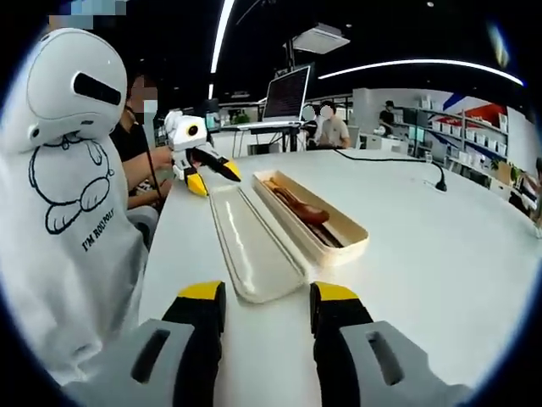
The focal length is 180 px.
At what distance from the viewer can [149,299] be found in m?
0.103

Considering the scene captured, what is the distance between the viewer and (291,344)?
0.080 m

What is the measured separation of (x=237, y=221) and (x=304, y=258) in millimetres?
98

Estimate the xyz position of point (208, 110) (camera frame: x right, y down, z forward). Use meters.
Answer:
(-1.418, -2.184, 3.669)

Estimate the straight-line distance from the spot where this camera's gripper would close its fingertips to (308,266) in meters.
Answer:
0.027

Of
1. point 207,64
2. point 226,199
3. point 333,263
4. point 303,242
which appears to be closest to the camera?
point 333,263

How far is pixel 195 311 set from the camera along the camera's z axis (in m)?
0.070

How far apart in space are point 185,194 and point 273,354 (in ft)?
0.969

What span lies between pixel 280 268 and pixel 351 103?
6.050 metres

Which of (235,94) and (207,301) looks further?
(235,94)

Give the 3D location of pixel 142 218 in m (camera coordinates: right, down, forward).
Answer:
(-0.330, 0.040, 0.385)

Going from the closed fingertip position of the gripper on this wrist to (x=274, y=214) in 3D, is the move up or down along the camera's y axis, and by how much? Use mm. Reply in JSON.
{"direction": "up", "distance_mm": 40}

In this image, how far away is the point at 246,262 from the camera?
0.150m

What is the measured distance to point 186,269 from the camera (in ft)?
0.457

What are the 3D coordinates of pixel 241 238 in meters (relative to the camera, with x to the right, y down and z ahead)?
(-0.028, 0.037, 0.183)

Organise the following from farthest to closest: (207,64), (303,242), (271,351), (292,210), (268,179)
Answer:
(207,64), (268,179), (292,210), (303,242), (271,351)

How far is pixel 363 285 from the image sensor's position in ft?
0.380

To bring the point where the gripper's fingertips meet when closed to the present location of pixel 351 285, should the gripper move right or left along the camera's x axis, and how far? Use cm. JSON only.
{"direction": "right", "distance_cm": 5.3}

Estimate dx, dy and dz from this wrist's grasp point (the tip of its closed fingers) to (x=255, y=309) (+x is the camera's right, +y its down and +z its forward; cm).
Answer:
(-2.0, 1.7, -2.1)

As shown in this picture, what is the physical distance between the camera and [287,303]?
10.9 centimetres

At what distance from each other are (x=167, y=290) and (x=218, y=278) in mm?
46

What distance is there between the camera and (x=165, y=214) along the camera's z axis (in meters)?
0.237

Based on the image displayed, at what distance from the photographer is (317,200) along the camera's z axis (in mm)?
217

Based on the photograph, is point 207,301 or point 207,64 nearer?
point 207,301

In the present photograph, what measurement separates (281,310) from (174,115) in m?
0.373

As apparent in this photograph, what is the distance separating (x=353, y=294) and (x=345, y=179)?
1.052ft
